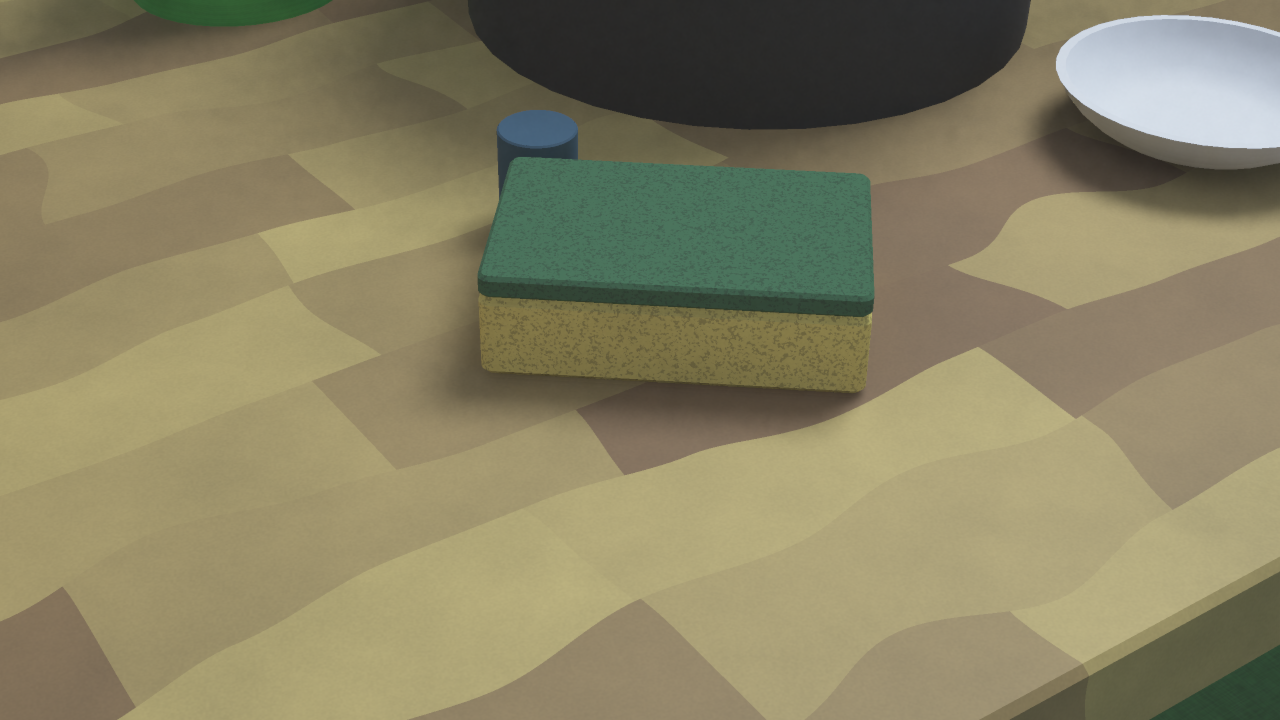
- Measure how far the sponge located at (679, 275) and the spot at pixel (1176, 109) are from each other.
- 21.2 centimetres
- Let me check the distance from the spot at pixel (161, 480) to the bowl located at (1180, 88).
- 34.4 centimetres
- Less than 100 centimetres between the lens and the bowl located at (1180, 88)?
- Yep
- Does the spot at pixel (161, 480) appear deeper in the image than the spot at pixel (1176, 109)?
- Nope
- How much farther off is the spot at pixel (846, 75) than the spot at pixel (570, 588)?
- 16.7 centimetres
- Tell me how far into the scene the spot at pixel (874, 250) sits, measured from the camera.
- 51.4 centimetres
